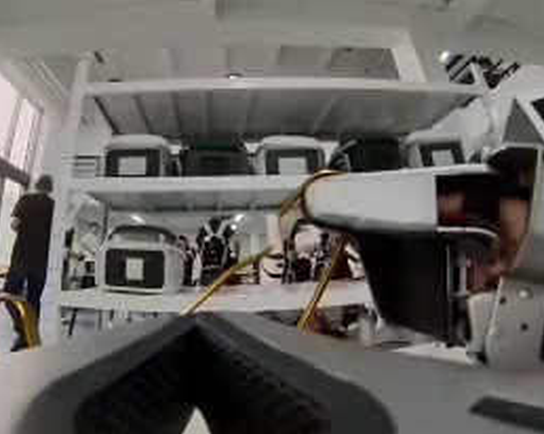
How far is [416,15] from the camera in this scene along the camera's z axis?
6.897ft

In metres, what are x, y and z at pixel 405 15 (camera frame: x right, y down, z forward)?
(1.061, -1.406, 2.078)

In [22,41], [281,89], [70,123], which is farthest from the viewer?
[22,41]

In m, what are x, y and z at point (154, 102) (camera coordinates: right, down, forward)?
(-0.502, -0.507, 1.270)

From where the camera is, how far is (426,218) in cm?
16.7

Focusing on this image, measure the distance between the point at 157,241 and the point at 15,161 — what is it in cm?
521.0

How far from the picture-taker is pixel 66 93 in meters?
4.634

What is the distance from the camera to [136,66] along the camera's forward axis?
454.4cm

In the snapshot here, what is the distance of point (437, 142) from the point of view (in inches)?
56.42

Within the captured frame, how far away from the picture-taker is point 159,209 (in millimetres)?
1529

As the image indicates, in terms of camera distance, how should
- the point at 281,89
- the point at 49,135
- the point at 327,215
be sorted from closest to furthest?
1. the point at 327,215
2. the point at 281,89
3. the point at 49,135

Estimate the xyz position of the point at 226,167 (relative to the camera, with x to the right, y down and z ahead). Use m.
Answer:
(-0.176, -0.197, 1.258)

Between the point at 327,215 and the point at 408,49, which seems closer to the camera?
the point at 327,215

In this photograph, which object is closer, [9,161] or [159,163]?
[159,163]

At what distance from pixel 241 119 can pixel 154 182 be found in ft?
2.210

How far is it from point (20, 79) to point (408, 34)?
18.016 ft

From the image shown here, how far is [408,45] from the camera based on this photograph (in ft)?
6.732

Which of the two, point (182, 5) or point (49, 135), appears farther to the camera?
point (49, 135)

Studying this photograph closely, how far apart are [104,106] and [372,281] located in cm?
139.9

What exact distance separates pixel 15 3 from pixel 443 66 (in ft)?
9.861

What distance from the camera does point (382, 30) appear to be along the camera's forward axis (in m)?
2.020

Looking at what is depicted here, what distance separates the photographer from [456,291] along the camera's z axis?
0.633ft

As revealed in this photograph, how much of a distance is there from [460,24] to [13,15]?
11.036ft
